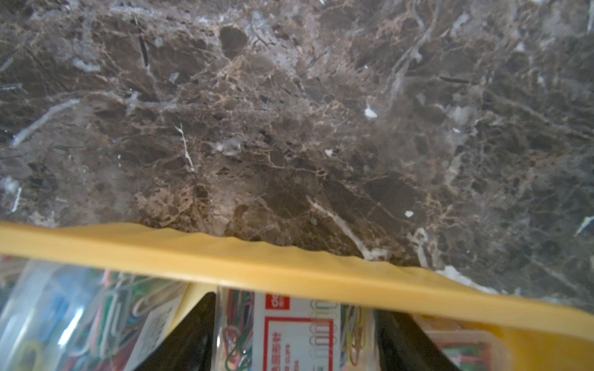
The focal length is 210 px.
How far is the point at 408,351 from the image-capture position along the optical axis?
6.3 centimetres

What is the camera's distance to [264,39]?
0.117 m

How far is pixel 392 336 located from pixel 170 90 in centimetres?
14.8

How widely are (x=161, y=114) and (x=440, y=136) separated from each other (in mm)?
156

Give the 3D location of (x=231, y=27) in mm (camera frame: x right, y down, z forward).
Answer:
(-37, -83, 117)

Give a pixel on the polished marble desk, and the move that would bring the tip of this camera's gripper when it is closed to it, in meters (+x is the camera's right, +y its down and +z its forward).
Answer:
(289, 129), offset (-0.004, -0.079, 0.021)

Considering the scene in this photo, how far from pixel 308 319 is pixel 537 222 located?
14.0cm

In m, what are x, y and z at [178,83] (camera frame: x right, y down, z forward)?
(-0.065, -0.052, 0.115)

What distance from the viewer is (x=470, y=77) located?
11.9 cm

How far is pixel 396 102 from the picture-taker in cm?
11.8

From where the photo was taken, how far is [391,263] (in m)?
0.115

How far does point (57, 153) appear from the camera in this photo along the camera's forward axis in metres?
0.112

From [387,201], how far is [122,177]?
146 mm

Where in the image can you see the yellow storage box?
[257, 266]

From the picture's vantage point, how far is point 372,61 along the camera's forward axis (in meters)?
0.118

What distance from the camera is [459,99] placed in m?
0.119
